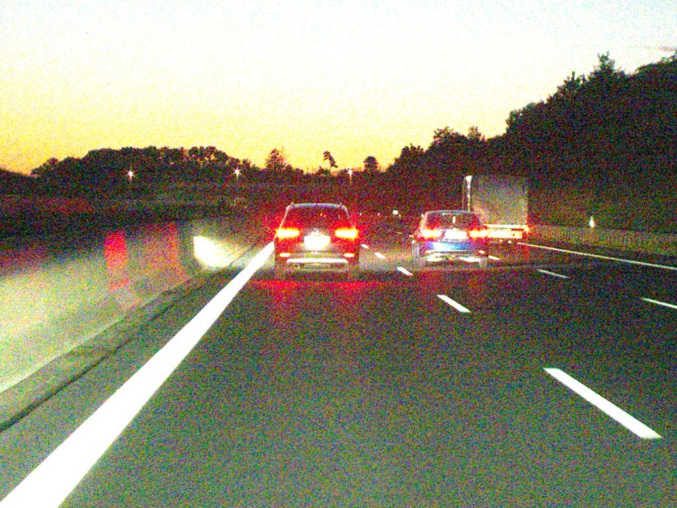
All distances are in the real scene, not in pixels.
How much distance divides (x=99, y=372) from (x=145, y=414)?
4192 millimetres

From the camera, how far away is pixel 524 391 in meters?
18.8

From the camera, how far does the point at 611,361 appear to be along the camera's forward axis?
73.7 feet

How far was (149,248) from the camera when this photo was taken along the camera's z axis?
34329 millimetres

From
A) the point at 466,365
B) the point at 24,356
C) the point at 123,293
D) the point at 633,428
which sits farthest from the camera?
the point at 123,293

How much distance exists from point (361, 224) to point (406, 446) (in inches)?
1184

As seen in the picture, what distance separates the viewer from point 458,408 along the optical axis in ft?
57.0

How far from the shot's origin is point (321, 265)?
147ft

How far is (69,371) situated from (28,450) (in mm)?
6822

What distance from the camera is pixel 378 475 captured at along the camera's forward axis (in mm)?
12932

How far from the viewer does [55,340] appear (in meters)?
21.2

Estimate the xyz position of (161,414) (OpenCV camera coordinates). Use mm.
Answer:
(-1273, 1150, 16329)

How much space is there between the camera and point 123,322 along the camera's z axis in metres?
27.4

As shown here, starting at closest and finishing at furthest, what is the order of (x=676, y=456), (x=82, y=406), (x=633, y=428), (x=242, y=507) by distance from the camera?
1. (x=242, y=507)
2. (x=676, y=456)
3. (x=633, y=428)
4. (x=82, y=406)

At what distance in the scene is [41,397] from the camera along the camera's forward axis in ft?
59.2

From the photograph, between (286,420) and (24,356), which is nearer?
(286,420)

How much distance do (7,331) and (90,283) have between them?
672cm

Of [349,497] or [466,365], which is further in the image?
[466,365]

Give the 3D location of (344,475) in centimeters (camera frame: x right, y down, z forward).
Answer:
(3, 126, 1300)

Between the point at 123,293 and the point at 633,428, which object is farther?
the point at 123,293

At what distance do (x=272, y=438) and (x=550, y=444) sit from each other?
183 cm

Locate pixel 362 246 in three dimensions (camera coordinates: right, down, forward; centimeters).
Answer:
(47, -14, 4449)

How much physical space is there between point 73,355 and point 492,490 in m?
10.4
